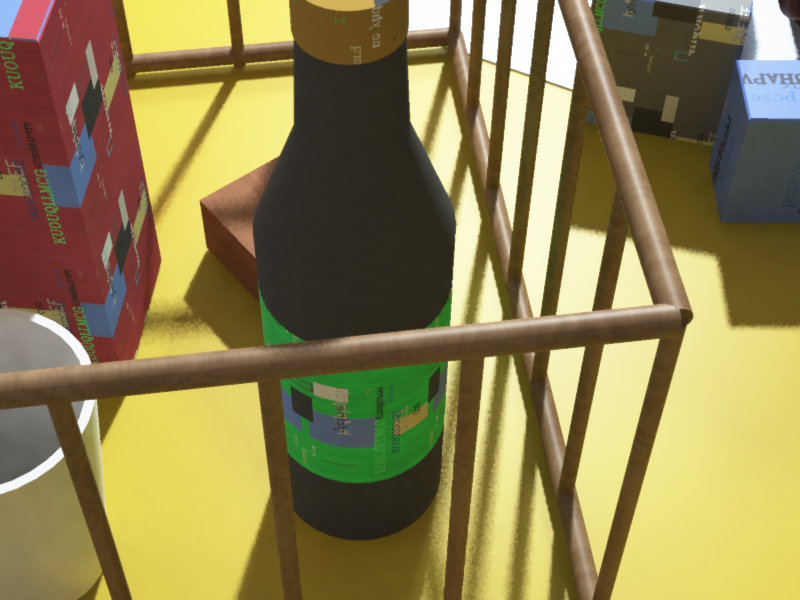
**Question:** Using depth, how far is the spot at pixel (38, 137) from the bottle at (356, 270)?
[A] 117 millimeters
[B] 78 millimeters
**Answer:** [A]

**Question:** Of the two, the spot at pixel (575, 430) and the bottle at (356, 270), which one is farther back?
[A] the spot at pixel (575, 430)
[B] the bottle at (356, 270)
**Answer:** [A]

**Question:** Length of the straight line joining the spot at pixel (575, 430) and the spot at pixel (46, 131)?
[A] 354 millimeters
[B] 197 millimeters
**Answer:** [B]

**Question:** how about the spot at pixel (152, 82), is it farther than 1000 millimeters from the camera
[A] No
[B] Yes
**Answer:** [A]

